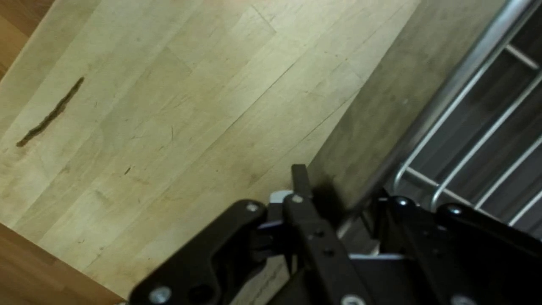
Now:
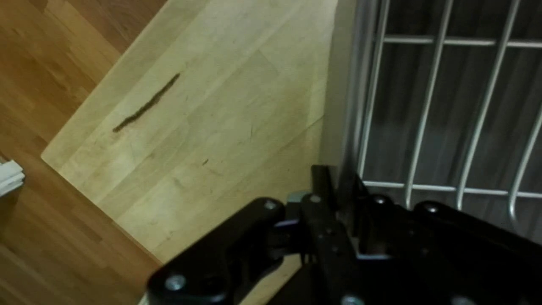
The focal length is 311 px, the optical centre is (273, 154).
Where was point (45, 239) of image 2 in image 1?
out of view
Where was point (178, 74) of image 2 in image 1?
[82, 78]
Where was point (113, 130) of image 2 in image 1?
[17, 145]
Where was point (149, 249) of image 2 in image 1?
[80, 269]
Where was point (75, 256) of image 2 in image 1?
[30, 281]
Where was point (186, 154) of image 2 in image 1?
[104, 164]
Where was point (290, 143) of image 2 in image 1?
[214, 143]
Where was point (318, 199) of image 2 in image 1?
on the gripper
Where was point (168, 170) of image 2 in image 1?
[88, 183]
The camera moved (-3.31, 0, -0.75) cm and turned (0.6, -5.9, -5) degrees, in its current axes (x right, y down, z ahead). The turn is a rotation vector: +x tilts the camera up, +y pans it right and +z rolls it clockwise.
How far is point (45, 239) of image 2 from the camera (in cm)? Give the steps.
In image 1: out of view, so can't triangulate
Depth ~ 160.5 cm
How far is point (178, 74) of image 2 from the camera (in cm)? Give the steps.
In image 1: (82, 78)
Lens distortion: small
Corrected for the turn = (82, 78) rotated by (-0.6, 5.9, 5) degrees = (131, 71)
Parallax in x = 131 - 178 = -47 px
Pixels from centre = 131 - 273 = -142 px
Depth = (focal length * move right - pixels from centre * move ahead) / parallax = (311 * (-3.31) - (-142) * (-0.75)) / (-47) = (-1029.41 - 106.5) / (-47) = -1135.91 / (-47) = 24.2 cm
